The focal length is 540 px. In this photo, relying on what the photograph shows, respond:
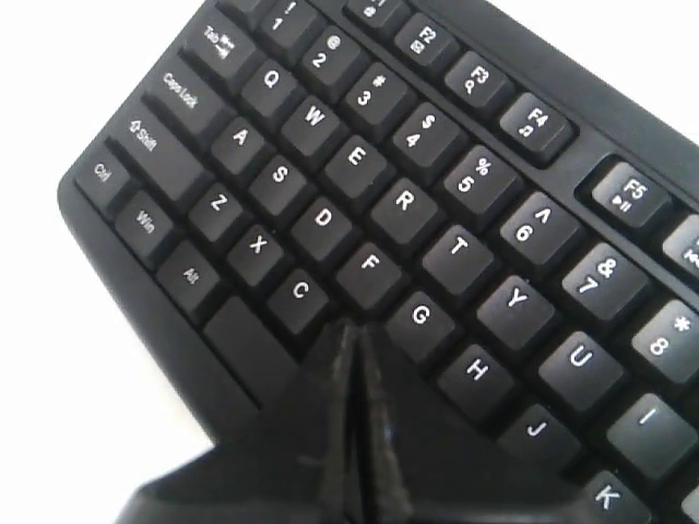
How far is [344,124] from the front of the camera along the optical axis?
0.509ft

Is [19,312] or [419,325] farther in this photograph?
[19,312]

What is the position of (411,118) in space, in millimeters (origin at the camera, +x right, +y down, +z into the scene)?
(17, -33, 148)

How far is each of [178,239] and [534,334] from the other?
0.350 ft

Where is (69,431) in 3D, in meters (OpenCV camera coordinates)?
(-0.096, 0.066, 0.186)

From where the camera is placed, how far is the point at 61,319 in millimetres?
194

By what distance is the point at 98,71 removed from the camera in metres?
0.208

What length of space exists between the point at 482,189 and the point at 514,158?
0.012 metres

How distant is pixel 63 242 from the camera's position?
0.654ft

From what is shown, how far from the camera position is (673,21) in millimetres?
153

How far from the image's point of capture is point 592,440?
0.124 metres

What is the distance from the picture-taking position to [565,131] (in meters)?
0.135

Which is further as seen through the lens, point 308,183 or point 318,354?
point 308,183

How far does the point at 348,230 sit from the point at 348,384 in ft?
0.208

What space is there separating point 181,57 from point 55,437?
0.136 meters

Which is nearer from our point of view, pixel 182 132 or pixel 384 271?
pixel 384 271

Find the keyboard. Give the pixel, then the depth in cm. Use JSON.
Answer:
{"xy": [329, 164], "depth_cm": 15.3}

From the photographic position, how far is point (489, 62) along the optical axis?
5.74 inches
